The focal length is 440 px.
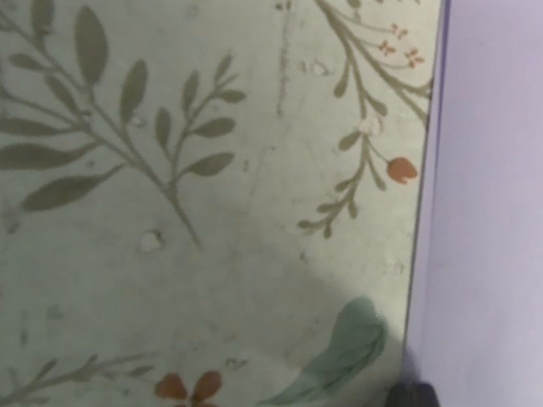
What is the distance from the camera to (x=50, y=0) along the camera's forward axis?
0.086 metres

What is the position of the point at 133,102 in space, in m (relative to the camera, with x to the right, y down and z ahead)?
(-0.023, -0.017, 0.088)

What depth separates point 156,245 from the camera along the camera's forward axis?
93mm

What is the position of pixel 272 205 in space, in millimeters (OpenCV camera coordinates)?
(1, 0, 90)

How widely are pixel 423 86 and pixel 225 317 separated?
58 mm

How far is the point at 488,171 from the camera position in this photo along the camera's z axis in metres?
0.084

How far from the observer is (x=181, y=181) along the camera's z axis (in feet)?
0.296

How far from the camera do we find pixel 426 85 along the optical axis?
85 mm

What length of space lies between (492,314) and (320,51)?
6.4 cm

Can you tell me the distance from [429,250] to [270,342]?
0.036 meters

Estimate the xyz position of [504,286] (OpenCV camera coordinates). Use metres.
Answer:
(0.049, 0.017, 0.087)

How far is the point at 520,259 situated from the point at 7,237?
0.314ft

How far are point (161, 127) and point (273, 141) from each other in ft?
0.064

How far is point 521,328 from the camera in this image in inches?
3.47

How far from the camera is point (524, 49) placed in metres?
0.078

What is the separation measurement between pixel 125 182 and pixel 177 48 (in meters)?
0.025

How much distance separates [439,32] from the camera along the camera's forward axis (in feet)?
0.270

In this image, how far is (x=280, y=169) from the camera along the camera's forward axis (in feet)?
0.291
